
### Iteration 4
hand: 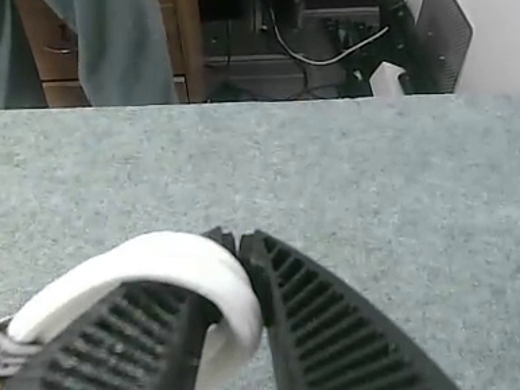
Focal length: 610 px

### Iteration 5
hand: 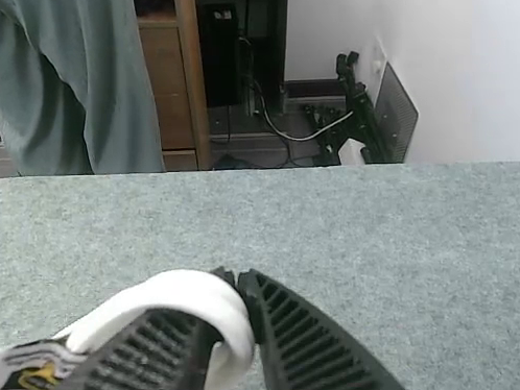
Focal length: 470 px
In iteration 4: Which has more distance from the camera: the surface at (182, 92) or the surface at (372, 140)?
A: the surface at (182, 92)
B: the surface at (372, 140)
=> A: the surface at (182, 92)
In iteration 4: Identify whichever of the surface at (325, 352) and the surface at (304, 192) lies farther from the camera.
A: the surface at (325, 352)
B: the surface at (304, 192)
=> B: the surface at (304, 192)
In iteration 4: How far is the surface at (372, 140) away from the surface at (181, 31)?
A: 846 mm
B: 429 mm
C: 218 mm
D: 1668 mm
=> A: 846 mm
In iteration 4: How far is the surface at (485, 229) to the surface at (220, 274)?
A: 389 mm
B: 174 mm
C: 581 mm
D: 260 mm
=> A: 389 mm
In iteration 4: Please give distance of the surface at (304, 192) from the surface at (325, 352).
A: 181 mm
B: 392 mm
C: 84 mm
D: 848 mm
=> B: 392 mm
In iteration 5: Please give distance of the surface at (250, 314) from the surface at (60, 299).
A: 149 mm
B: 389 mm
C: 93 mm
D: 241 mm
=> B: 389 mm
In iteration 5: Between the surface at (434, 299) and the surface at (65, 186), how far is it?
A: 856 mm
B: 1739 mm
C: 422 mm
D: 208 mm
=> C: 422 mm
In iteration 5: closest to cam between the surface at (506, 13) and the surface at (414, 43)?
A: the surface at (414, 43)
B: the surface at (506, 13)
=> B: the surface at (506, 13)
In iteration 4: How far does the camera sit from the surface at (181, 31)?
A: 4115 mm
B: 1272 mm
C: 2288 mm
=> B: 1272 mm
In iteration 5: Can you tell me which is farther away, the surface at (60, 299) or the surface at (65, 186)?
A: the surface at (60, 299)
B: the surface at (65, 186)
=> B: the surface at (65, 186)
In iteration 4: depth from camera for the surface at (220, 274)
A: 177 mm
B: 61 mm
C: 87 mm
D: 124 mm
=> D: 124 mm
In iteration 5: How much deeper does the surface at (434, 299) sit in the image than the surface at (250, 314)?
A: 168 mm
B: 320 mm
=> B: 320 mm
